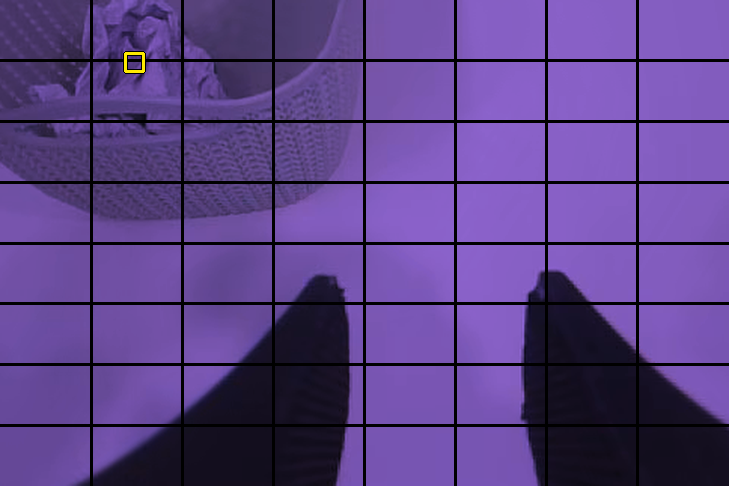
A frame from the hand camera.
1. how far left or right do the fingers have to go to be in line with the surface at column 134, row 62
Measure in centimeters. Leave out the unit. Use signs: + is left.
12.6
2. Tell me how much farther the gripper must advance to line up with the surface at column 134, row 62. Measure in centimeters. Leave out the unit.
21.4
